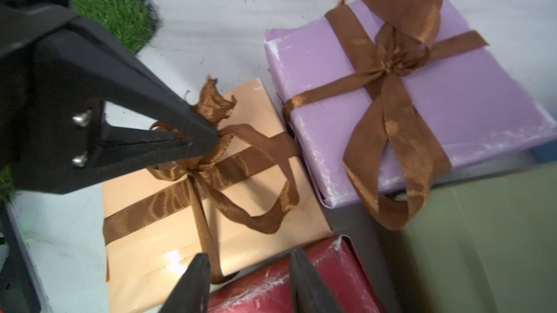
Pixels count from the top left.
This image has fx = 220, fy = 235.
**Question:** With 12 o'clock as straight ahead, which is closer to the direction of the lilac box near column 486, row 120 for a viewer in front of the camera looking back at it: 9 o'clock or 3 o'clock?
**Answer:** 9 o'clock

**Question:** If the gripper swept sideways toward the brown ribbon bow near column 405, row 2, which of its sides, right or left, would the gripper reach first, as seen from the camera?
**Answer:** left

